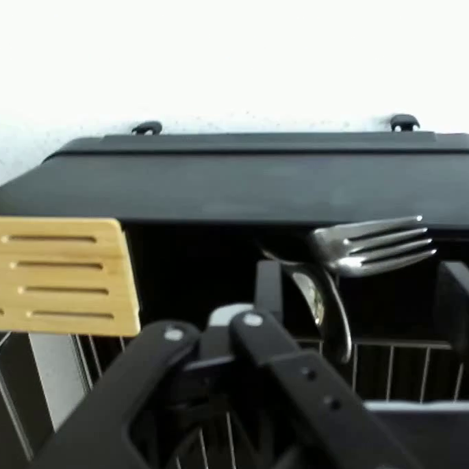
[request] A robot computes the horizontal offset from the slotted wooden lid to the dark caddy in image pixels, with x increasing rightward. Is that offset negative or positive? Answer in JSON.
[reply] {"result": "positive"}
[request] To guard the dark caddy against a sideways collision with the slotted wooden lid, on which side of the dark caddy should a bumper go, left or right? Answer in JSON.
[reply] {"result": "left"}
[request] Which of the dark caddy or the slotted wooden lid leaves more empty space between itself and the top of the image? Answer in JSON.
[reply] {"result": "the slotted wooden lid"}
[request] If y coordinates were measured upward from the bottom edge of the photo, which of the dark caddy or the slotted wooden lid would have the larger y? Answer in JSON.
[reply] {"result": "the dark caddy"}
